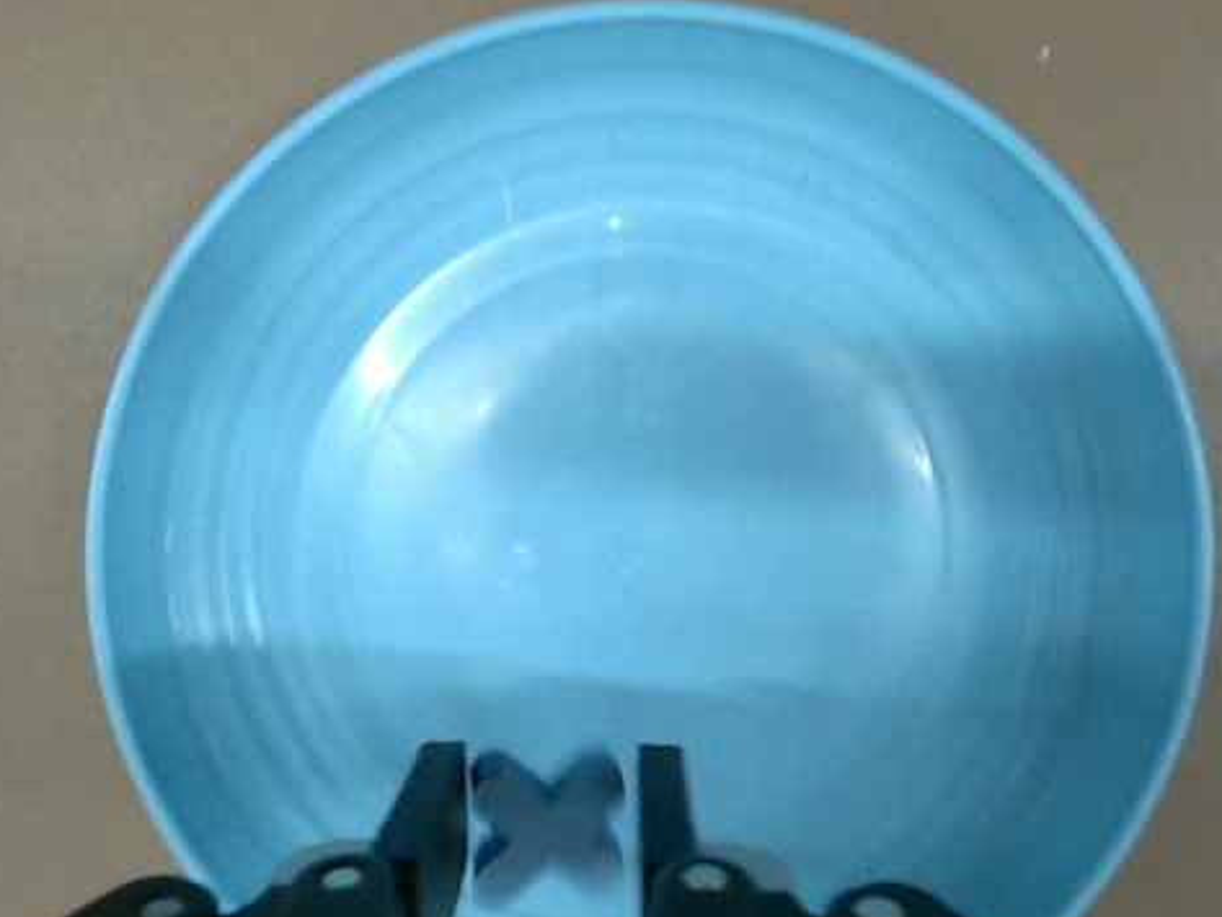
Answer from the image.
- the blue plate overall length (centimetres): 19.2
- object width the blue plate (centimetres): 13.7
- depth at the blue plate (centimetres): 19.3
